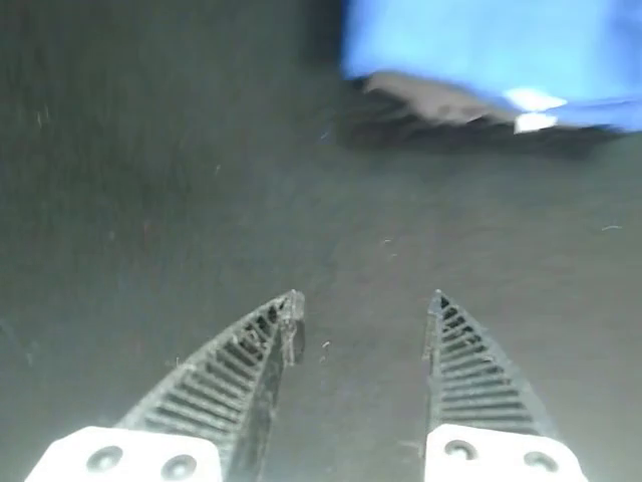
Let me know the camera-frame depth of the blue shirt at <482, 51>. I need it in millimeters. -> Around 241mm.
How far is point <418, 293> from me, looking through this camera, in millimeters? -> Around 256mm.
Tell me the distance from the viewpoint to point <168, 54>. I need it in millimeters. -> Around 258mm.
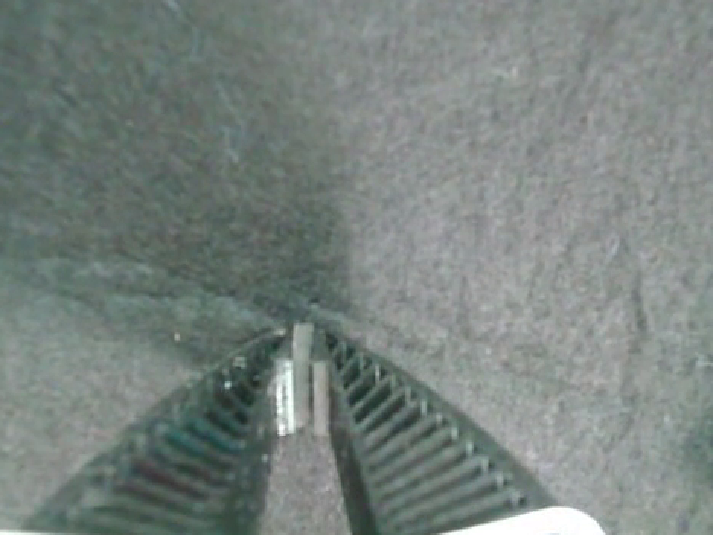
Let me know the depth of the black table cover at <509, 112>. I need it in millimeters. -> Around 155mm.
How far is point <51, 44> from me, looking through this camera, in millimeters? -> Around 143mm.
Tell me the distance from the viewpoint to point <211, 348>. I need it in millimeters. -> Around 161mm.
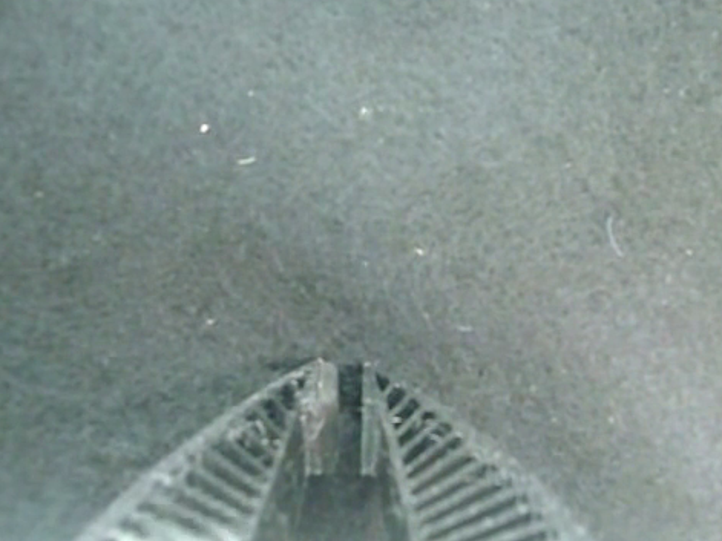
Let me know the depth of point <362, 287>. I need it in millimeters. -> Around 148mm.
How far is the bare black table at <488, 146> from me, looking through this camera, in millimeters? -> Around 151mm.
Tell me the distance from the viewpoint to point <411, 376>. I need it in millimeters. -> Around 146mm.
